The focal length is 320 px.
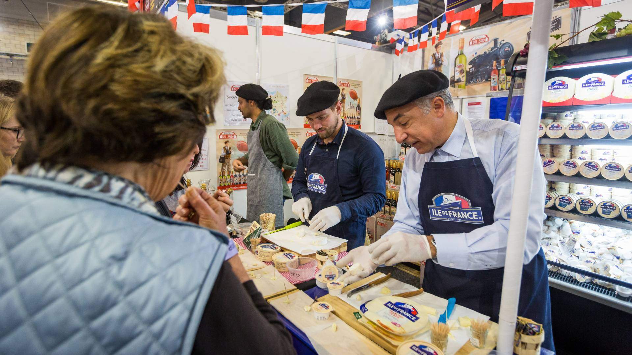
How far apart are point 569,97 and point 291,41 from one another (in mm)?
3393

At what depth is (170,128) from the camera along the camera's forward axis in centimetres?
65

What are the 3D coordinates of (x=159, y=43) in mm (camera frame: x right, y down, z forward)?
(-314, -269, 640)

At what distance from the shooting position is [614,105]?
2529 millimetres

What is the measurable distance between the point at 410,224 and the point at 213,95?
1525 mm

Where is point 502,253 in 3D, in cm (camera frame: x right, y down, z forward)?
(84, 34, 143)

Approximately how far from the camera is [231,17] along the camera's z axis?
3721 mm

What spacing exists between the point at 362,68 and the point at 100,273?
17.8 ft

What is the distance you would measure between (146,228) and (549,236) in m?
3.53

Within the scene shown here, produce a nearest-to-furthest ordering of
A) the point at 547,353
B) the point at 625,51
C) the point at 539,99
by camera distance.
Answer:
the point at 539,99, the point at 547,353, the point at 625,51

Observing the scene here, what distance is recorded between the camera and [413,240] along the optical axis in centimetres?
153

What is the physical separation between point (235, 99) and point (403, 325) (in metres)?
3.66

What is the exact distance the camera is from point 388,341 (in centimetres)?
115

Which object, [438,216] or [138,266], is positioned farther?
[438,216]

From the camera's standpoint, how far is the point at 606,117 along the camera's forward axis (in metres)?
2.67

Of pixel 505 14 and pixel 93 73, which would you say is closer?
pixel 93 73

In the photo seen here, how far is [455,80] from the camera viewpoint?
4.77 metres

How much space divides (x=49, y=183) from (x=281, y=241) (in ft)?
5.32

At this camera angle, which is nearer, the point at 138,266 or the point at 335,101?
the point at 138,266

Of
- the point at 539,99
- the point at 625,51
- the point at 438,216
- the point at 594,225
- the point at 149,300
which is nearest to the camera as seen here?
the point at 149,300

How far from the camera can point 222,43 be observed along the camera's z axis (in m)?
4.04

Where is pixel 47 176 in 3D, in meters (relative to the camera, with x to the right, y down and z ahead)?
(-0.50, 0.00, 0.59)

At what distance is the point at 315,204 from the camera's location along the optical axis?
283 cm
